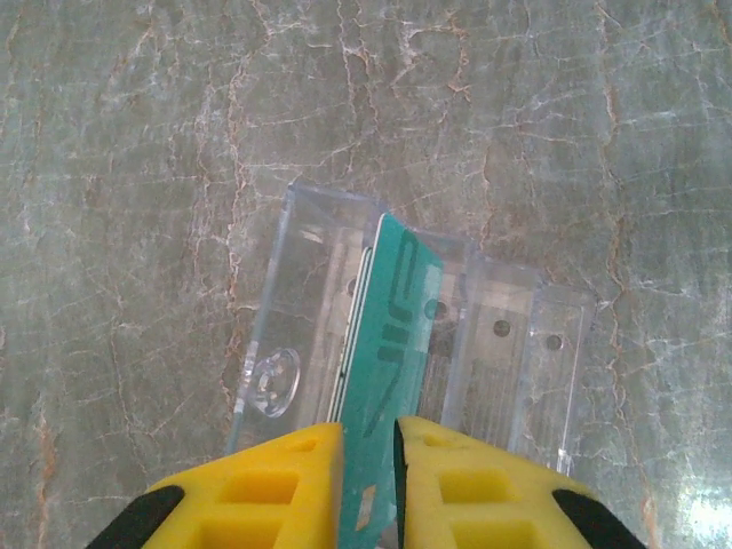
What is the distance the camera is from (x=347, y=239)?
210 mm

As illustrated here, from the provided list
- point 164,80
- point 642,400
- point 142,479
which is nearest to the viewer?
point 642,400

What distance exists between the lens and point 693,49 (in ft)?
0.655

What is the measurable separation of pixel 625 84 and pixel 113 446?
0.953 feet

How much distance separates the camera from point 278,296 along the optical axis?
211mm

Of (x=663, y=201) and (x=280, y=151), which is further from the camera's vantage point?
(x=280, y=151)

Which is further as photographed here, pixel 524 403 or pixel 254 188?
pixel 254 188

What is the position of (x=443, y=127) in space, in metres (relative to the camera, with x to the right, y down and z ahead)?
(0.039, -0.070, 0.212)

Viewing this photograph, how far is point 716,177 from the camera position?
189mm

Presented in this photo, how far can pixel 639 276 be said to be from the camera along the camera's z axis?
187mm

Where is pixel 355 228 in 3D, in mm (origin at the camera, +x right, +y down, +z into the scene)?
(-2, -22, 210)

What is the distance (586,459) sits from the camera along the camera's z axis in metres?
0.179

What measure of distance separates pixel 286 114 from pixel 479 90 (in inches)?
3.75

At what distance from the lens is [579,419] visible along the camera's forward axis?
0.596ft

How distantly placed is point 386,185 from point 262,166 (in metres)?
0.063

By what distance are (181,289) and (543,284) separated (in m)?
0.169

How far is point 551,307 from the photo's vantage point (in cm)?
19.1
